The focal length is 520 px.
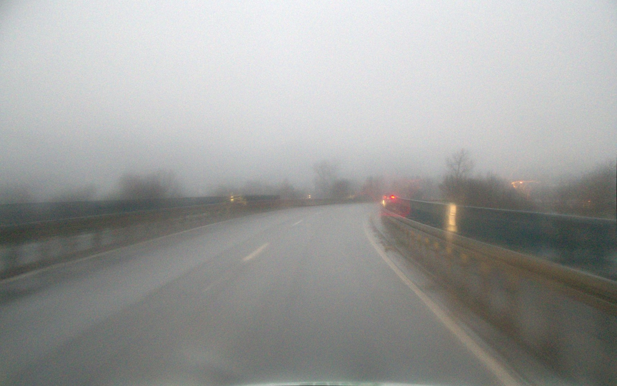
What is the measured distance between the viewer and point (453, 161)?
10443 mm

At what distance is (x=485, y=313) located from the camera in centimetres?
664

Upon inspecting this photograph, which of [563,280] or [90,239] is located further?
[90,239]

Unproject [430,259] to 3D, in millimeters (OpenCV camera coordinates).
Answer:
(2374, 1351, 10567)

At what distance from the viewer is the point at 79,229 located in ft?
41.8

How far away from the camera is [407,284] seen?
9.22 metres

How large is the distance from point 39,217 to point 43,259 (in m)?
3.60

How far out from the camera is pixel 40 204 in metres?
13.3

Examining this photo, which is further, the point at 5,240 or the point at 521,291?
the point at 5,240

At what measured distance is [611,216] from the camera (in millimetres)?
6839

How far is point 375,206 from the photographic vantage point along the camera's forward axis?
95.7ft

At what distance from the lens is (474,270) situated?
10.1 meters

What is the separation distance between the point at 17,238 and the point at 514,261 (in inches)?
362

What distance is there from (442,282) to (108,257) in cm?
760

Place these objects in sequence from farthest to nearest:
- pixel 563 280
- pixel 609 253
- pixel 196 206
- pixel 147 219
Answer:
pixel 196 206, pixel 147 219, pixel 609 253, pixel 563 280

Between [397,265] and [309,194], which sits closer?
[397,265]

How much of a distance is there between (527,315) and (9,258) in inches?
385

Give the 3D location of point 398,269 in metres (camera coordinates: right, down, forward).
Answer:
(1.77, 1.58, 10.78)

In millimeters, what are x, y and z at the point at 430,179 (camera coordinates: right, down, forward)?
(2369, -202, 10521)

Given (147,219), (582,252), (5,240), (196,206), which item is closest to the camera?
(582,252)

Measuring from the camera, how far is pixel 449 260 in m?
10.6

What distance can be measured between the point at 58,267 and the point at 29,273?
0.87 m

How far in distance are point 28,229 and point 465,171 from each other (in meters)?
8.96
